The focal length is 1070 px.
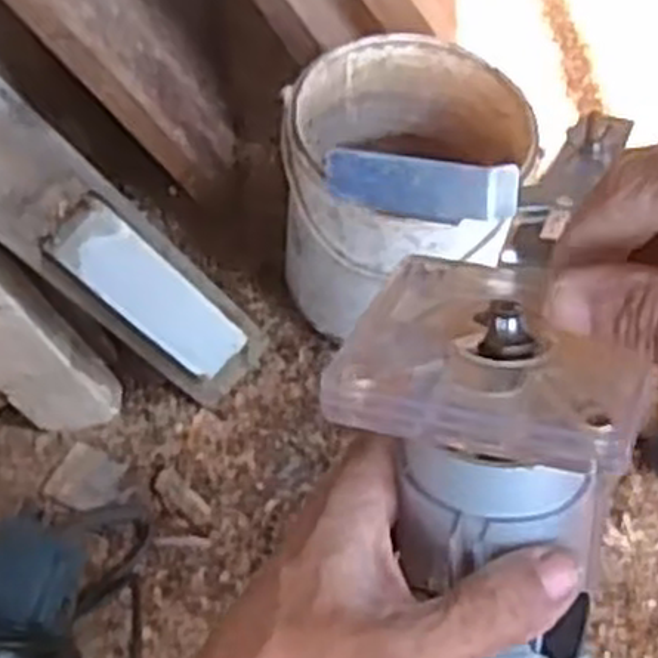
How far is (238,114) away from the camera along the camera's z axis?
1.01 m

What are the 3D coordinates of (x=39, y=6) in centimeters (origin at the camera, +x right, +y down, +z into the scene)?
(-19.3, -21.6, 73.2)

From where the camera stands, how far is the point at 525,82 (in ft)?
3.31

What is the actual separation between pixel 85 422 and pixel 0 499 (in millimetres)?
84

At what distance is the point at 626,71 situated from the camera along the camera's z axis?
1.06 meters

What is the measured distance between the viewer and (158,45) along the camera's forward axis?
2.893ft

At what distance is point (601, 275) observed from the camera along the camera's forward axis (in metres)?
0.28

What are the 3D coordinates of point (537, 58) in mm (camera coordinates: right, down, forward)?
(202, -262, 1032)

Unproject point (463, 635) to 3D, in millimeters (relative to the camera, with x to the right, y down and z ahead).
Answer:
(39, 88, 308)

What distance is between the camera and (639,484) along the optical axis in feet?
2.71

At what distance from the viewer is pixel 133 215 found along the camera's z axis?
750 mm

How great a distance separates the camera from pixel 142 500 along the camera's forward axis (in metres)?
0.81

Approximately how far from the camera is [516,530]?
12.80 inches

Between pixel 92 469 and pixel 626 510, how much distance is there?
41.2 cm
